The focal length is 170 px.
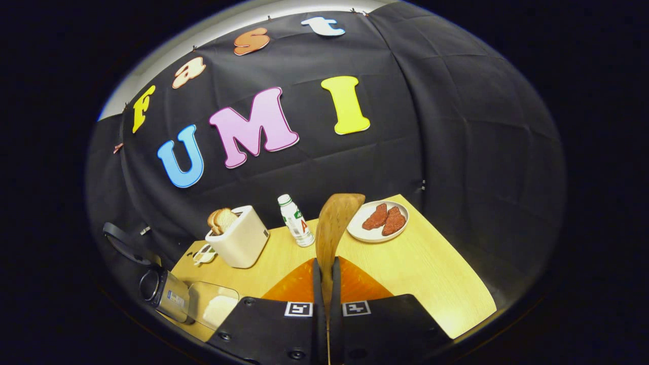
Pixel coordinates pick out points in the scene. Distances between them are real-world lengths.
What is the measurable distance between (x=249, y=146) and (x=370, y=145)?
21.15 inches

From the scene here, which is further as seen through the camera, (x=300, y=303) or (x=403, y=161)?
(x=403, y=161)

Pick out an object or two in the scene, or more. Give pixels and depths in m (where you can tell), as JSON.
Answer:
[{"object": "wooden spoon", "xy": [335, 223], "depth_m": 0.109}, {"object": "bottle", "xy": [296, 220], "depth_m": 0.458}, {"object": "rice cooker", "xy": [162, 286]}, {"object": "plate", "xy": [362, 232], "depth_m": 0.470}, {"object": "toaster", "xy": [238, 243], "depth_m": 0.423}]

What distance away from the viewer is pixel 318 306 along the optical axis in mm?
66

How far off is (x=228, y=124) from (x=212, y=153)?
17.1 cm

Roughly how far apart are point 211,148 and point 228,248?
52.1cm

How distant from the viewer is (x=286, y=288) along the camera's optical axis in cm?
8.4

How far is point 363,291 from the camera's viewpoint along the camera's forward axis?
0.080 meters

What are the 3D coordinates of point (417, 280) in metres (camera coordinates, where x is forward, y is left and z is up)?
(0.248, -0.191, -0.225)

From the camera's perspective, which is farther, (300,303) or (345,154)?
(345,154)

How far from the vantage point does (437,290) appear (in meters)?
0.198

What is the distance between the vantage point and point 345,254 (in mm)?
414

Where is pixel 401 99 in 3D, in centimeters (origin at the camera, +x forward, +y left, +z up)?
(64.1, -37.7, 49.2)

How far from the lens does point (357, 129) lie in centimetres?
66.6

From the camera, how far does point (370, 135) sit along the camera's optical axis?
0.682 meters

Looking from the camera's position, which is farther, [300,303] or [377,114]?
[377,114]

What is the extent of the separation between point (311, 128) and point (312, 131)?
0.52 inches

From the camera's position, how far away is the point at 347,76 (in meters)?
0.579
